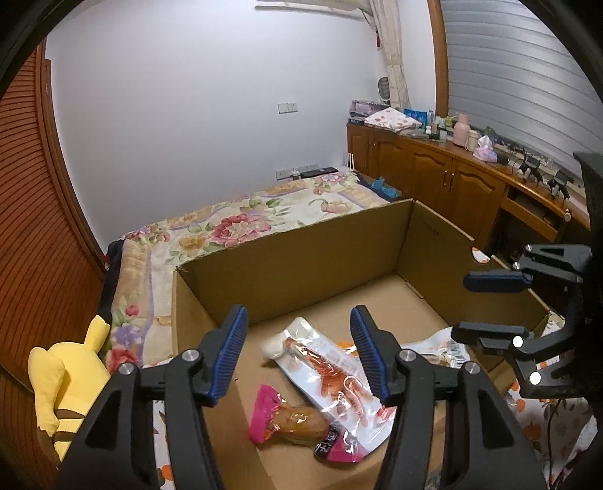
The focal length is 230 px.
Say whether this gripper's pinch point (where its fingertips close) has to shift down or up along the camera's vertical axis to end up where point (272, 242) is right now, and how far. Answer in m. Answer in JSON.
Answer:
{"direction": "up", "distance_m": 0.043}

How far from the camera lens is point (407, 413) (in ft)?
0.16

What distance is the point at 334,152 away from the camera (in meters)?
2.06

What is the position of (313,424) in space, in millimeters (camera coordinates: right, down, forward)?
(12, 153, 162)

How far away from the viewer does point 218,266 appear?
0.729ft

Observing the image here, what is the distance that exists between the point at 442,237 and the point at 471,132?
144.1 centimetres

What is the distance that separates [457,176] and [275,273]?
4.519 ft

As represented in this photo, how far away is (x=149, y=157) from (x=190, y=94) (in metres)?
0.56

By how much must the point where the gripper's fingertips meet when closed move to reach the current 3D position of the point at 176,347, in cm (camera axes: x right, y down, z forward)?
(-8.6, 3.3, 0.5)

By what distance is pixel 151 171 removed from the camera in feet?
4.78

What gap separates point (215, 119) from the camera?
1.47m

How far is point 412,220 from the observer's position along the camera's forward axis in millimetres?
287

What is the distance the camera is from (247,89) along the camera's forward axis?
1.43m

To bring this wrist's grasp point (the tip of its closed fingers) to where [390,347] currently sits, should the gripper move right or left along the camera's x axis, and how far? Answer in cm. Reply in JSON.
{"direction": "right", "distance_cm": 3.7}

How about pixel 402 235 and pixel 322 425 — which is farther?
pixel 402 235

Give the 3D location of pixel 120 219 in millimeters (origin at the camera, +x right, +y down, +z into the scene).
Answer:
(-1523, -265, 1517)

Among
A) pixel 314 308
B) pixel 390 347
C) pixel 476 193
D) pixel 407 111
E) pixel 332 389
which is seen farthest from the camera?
pixel 407 111

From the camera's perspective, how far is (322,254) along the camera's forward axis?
10.49 inches

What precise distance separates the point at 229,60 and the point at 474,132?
5.819ft

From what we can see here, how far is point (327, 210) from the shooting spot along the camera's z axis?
107.2 cm

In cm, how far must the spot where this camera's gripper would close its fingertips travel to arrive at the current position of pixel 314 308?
17.8

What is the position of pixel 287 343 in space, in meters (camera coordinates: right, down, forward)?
(-0.014, 0.105, 0.247)

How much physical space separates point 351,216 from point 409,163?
1515mm

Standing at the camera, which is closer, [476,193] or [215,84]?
[476,193]

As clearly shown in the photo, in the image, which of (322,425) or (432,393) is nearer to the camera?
(432,393)

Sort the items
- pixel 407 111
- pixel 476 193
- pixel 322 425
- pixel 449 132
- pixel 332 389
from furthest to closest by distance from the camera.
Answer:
pixel 407 111
pixel 449 132
pixel 476 193
pixel 332 389
pixel 322 425

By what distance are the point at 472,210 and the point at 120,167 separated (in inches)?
96.86
